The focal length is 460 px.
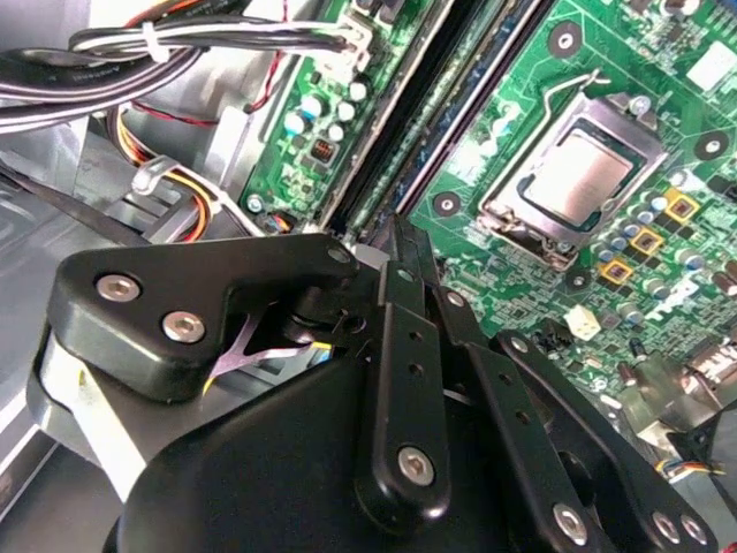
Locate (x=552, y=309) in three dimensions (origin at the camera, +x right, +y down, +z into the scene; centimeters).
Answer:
(9.2, 1.8, 22.7)

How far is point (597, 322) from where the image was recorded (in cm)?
21.8

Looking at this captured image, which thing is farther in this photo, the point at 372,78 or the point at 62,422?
the point at 372,78

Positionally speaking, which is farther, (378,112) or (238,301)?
(378,112)

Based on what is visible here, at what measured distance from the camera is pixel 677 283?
214mm

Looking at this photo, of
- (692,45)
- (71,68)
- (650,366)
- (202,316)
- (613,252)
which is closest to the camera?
(202,316)

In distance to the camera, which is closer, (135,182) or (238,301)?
(238,301)

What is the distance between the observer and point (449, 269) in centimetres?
21.9

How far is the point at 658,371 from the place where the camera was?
0.236m

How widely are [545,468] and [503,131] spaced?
14.1 cm

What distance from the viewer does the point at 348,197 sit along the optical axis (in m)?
0.192

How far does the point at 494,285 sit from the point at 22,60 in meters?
0.194

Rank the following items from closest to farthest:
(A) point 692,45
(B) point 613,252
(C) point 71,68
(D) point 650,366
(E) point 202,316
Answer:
(E) point 202,316 → (C) point 71,68 → (A) point 692,45 → (B) point 613,252 → (D) point 650,366

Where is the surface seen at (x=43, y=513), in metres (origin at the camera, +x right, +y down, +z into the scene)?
(-0.123, 0.091, 0.172)

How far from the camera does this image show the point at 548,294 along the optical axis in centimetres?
22.3

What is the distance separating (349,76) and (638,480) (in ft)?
0.459

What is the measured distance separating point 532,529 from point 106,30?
0.492 ft

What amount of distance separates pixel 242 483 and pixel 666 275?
0.222 meters

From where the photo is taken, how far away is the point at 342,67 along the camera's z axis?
152 mm

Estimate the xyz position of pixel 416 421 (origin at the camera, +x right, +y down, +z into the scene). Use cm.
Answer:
(0.8, 2.3, 7.1)

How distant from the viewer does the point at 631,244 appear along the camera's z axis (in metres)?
0.199

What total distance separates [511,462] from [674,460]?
19.5 cm

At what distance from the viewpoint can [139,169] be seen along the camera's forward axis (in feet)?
0.559
